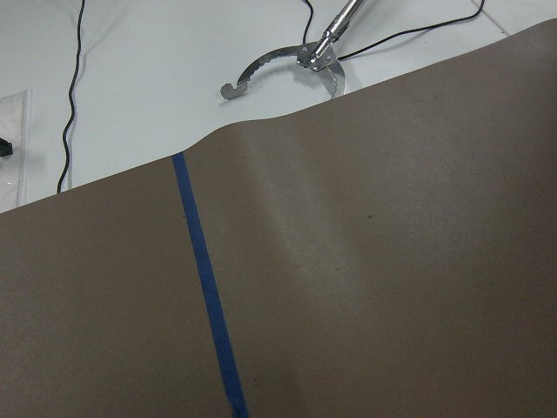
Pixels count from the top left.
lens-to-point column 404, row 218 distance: 0.281 metres.
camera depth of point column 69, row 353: 0.268 metres.
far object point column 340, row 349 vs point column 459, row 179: Point column 459, row 179.
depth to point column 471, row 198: 0.281 metres.
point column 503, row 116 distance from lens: 0.311 metres.
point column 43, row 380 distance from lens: 0.262 metres.
